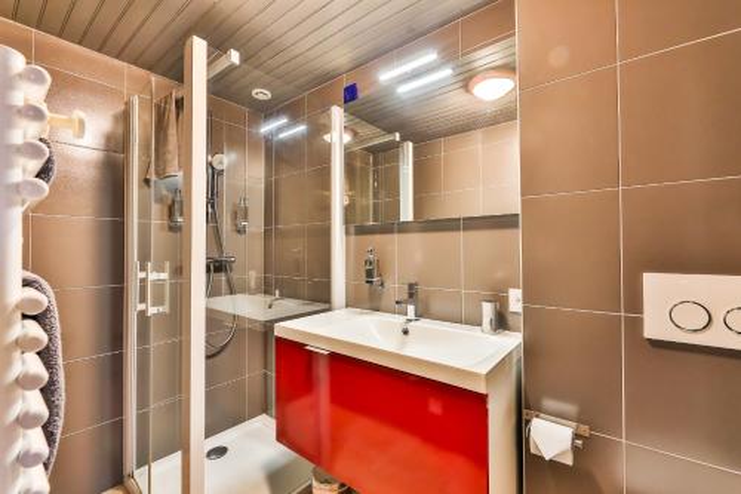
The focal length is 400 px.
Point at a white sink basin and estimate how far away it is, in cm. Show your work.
Position in the image: (412, 347)
Edge pixels: (279, 324), (516, 356)
Size in pixels = √((516 − 279)² + (356 − 324)²) = 239 px
Real size ≈ 68.3 cm
Distance from the camera = focal length × real size / size in pixels = 400 × 68.3 / 239 = 114.3 cm
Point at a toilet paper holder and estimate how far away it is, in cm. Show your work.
Position in the image: (577, 427)
Edge pixels: (525, 416), (589, 435)
Size in pixels = √((589 − 525)² + (435 − 416)²) = 67 px
Real size ≈ 15.0 cm
Distance from the camera = focal length × real size / size in pixels = 400 × 15.0 / 67 = 89.6 cm
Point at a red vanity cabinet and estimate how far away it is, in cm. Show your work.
Position in the image: (380, 425)
Edge pixels: (276, 386), (488, 463)
Size in pixels = √((488 − 276)² + (463 − 386)²) = 226 px
Real size ≈ 57.5 cm
Distance from the camera = focal length × real size / size in pixels = 400 × 57.5 / 226 = 101.8 cm
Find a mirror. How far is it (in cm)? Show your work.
Position in the image: (433, 135)
Edge pixels: (346, 215), (514, 61)
Size in pixels = √((514 − 346)² + (215 − 61)²) = 228 px
Real size ≈ 75.7 cm
Distance from the camera = focal length × real size / size in pixels = 400 × 75.7 / 228 = 132.8 cm
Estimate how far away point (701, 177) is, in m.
0.781
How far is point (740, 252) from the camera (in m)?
0.749
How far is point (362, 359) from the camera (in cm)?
104.8
